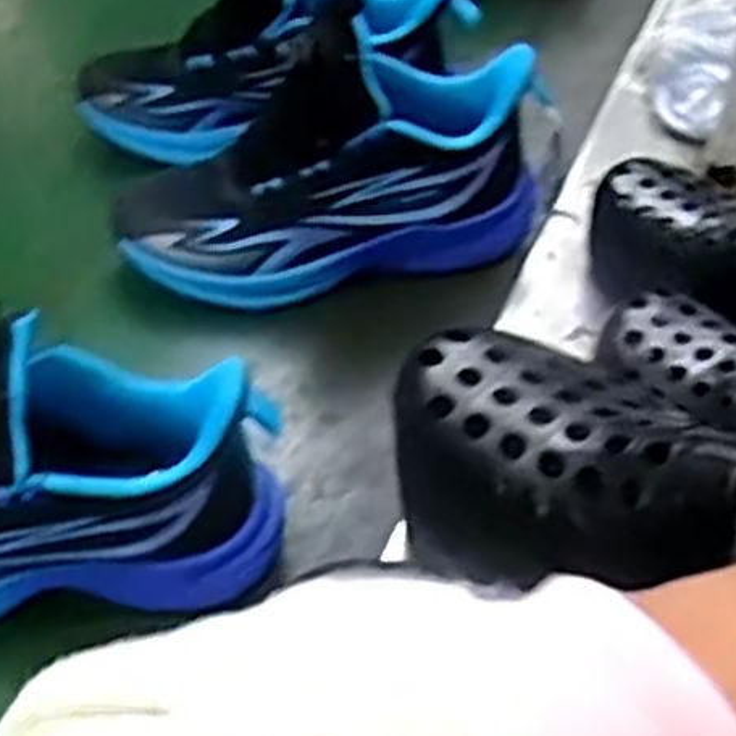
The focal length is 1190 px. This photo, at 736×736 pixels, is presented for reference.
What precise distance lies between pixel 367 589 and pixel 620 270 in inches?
19.34

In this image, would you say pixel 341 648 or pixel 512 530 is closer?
pixel 341 648

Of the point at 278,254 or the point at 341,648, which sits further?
the point at 278,254

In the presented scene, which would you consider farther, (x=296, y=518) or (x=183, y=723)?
(x=296, y=518)

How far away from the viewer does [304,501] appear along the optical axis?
0.60 metres

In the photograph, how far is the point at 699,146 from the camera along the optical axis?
784mm

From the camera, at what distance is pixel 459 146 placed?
0.68 meters

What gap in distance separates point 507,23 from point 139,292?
0.39 m

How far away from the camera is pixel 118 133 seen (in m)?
0.80

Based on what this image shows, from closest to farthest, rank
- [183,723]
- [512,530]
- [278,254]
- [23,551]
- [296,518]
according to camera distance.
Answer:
[183,723], [512,530], [23,551], [296,518], [278,254]

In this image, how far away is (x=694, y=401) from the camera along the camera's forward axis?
21.12 inches

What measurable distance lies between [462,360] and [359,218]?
240 mm

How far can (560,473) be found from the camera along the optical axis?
417 mm

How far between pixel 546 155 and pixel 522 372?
336mm

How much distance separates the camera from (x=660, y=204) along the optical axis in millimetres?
640

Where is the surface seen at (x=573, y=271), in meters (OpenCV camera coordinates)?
(0.122, -0.057, 0.720)

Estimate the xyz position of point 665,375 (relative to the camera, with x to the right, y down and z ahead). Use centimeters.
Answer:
(13.6, 0.4, 55.3)

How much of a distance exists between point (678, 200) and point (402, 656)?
1.589 ft

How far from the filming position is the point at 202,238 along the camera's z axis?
682 millimetres

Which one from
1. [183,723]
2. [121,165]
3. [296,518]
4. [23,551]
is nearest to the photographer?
[183,723]

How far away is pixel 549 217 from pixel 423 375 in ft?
1.02

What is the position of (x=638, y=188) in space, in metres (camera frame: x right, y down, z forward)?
(0.146, -0.097, 0.656)

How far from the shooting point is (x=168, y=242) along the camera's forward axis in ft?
2.25
